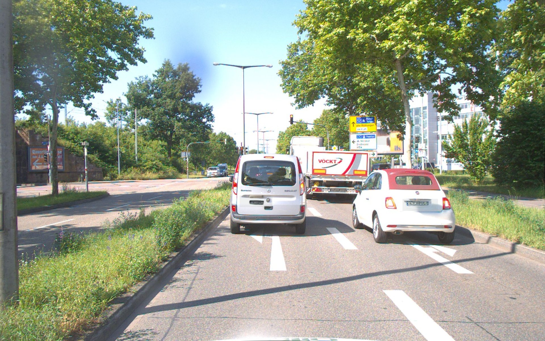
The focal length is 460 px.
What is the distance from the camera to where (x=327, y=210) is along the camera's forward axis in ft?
53.5

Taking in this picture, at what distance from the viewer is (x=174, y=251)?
7415mm

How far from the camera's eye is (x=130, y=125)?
71.7 meters

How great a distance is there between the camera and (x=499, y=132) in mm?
26109

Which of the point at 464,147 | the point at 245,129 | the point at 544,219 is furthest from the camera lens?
the point at 245,129

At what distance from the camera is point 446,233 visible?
363 inches

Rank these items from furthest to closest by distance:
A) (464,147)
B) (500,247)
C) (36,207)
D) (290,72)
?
(290,72) → (464,147) → (36,207) → (500,247)

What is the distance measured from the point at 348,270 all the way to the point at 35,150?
5585 centimetres

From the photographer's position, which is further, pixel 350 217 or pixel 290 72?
pixel 290 72

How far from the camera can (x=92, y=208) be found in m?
19.6

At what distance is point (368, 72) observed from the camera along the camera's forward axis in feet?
102

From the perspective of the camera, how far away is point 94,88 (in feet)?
91.5

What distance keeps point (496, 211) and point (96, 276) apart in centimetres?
973

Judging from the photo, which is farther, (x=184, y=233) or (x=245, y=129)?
(x=245, y=129)

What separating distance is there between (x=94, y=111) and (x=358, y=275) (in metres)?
25.7

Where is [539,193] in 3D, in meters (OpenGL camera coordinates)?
(12.45, -1.17, -21.73)

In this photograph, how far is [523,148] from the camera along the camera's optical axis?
22825 millimetres

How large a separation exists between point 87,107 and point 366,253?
2448 cm

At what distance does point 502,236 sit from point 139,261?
7.28 meters

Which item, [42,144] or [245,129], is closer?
[245,129]

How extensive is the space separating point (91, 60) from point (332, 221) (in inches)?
685

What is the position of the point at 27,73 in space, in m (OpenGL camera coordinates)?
(-12.65, 4.57, -23.28)

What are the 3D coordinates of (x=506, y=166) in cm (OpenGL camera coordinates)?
(1263, 8, -2519)
